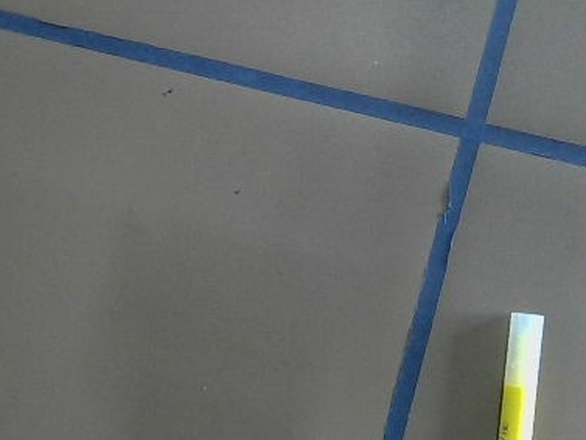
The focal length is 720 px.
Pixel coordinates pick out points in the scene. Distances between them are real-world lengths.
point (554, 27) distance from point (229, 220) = 19.5 centimeters
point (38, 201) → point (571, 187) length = 27.8 centimeters
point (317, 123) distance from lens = 38.1 centimeters
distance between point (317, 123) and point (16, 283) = 18.1 centimeters
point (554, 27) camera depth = 37.6 centimeters
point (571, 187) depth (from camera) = 36.4 centimeters
